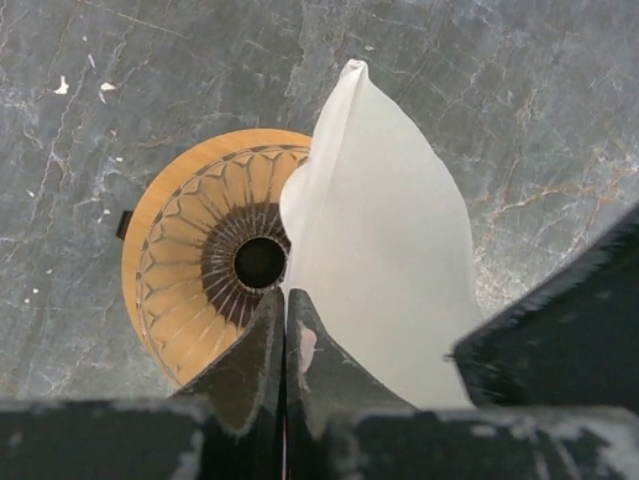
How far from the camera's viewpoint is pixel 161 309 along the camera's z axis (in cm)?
21.6

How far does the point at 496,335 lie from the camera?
96 mm

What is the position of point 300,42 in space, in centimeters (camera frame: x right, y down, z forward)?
(-1.2, -11.9, 32.2)

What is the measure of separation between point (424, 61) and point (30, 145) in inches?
9.50

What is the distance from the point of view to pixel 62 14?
297 mm

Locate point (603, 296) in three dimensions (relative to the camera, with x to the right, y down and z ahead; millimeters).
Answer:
(44, 9, 85)

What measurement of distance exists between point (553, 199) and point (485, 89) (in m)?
0.084

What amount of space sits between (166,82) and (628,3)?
30.5 cm

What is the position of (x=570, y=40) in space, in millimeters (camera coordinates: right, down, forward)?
(163, -130, 353)

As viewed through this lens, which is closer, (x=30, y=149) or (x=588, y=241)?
(x=30, y=149)

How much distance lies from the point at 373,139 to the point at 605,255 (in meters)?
0.071

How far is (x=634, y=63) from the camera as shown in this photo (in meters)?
0.362

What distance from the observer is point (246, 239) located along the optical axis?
0.785 feet

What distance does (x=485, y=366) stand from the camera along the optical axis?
97 millimetres

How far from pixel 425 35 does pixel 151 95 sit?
17.3 cm

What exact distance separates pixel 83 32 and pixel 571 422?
0.333 m

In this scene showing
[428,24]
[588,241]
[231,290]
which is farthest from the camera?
[588,241]

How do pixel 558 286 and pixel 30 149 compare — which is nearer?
pixel 558 286

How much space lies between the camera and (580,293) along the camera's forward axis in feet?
0.286

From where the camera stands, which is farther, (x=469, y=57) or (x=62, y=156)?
(x=469, y=57)

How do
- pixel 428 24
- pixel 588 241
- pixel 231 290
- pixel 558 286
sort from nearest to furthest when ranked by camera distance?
pixel 558 286
pixel 231 290
pixel 428 24
pixel 588 241

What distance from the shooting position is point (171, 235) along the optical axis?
21.8 centimetres

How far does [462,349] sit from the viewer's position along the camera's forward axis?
0.330ft
